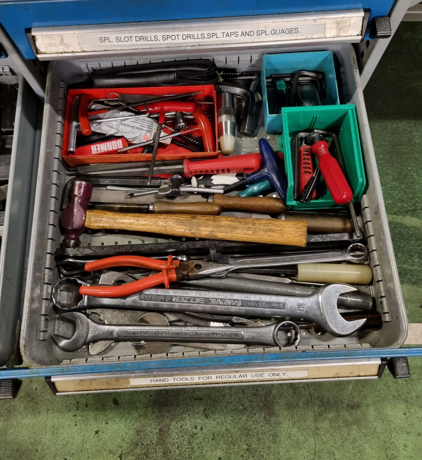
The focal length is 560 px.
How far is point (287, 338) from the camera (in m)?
0.781
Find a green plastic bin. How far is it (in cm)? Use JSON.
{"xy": [346, 143], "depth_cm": 80.8}
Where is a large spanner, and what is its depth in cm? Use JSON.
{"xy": [222, 303], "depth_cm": 75.9}
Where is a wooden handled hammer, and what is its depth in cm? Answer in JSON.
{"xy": [174, 224], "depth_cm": 77.6}
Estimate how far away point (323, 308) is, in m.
0.748
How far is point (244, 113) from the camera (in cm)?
86.8
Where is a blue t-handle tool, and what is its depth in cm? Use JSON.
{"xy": [270, 169], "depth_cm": 81.0}
